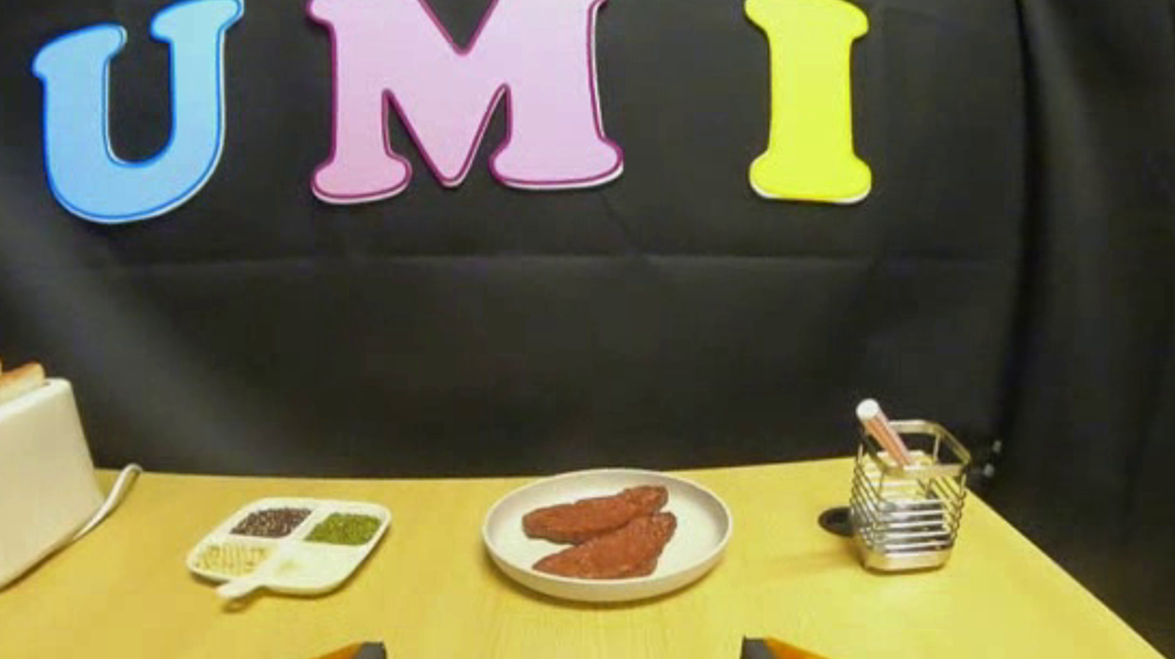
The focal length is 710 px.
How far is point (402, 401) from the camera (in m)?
0.787
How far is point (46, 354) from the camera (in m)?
0.734
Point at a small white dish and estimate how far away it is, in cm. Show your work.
Position in the image: (695, 505)
Endpoints: (484, 536), (729, 536)
Span in the image = 729 − 484 = 245 px
Actual span ≈ 19.9 cm
Distance = focal length × actual span / span in the image = 710 × 19.9 / 245 = 57.7 cm
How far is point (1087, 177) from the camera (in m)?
0.709
